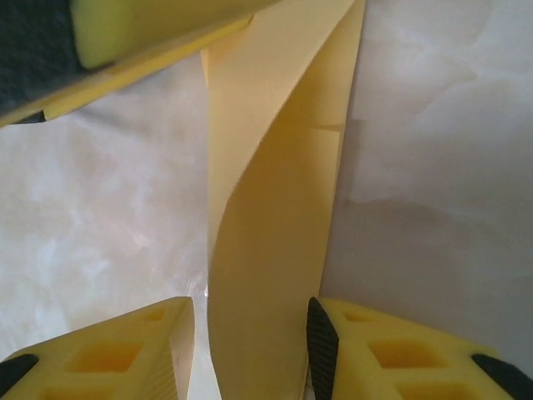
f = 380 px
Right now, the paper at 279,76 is 6cm from the gripper tips.
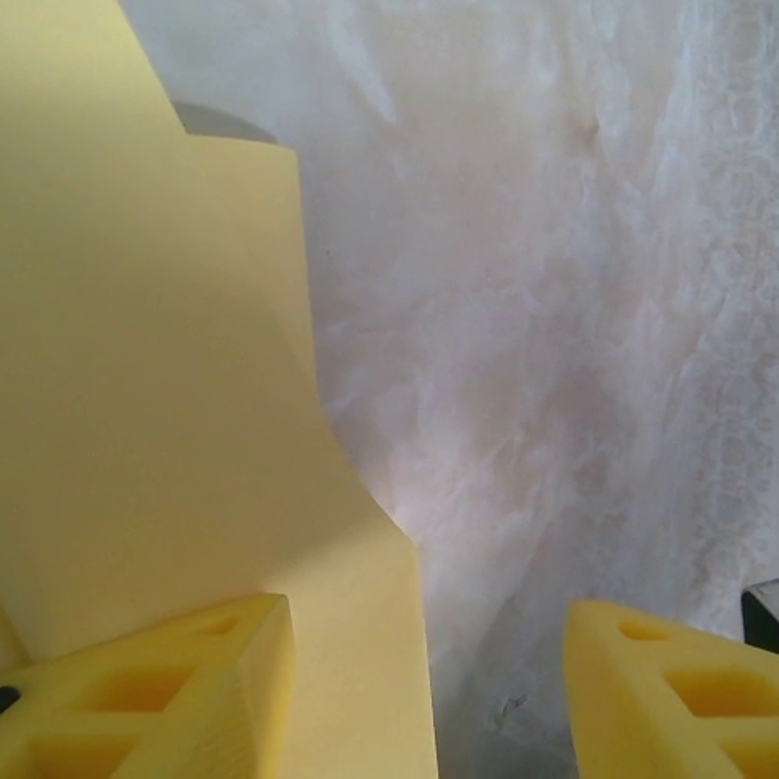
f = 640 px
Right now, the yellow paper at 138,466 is 5cm from the gripper tips.
